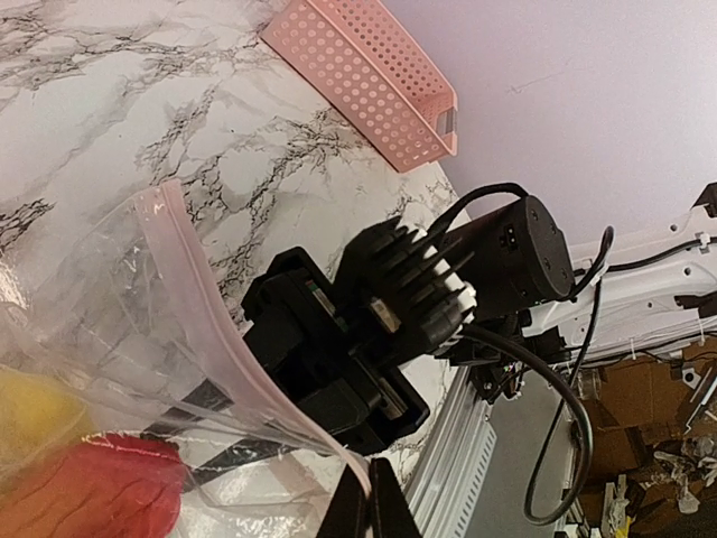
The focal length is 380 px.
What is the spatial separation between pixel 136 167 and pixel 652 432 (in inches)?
126.59

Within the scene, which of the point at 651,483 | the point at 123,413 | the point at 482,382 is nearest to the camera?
the point at 123,413

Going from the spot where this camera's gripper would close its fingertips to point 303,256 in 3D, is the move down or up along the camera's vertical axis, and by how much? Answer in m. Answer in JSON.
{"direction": "up", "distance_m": 0.062}

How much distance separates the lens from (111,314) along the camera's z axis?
0.618 ft

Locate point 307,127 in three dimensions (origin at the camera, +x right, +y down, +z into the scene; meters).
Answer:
(-0.065, -0.167, 0.398)

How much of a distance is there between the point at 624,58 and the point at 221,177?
609 mm

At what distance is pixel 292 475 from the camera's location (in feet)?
0.773

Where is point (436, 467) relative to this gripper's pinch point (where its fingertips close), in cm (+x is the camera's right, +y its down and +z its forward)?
(7.9, 16.5, 29.5)

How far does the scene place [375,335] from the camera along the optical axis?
5.98 inches

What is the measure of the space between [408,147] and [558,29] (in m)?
0.334

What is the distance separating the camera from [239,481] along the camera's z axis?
0.209 metres

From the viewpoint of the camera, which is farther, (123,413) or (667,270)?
(667,270)

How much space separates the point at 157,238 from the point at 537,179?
61.1cm

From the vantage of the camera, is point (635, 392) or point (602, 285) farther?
point (635, 392)

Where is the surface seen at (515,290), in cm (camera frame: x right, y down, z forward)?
(7.3, 0.7, 17.5)

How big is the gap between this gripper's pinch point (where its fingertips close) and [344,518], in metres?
0.030

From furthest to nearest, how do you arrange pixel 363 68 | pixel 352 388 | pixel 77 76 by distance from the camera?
pixel 363 68
pixel 77 76
pixel 352 388

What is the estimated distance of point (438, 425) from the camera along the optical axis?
1.362 feet

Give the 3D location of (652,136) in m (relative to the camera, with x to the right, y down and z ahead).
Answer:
(0.486, -0.237, 0.483)

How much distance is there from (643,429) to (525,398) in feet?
8.067

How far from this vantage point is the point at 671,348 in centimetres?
60.0

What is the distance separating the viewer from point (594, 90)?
487mm

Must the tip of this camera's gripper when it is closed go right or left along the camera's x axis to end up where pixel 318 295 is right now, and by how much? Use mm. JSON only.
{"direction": "left", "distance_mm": 21}

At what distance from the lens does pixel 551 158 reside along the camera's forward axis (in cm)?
58.3

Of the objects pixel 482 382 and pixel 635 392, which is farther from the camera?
pixel 635 392

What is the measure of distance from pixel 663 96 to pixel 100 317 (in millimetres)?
762

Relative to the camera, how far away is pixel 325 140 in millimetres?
414
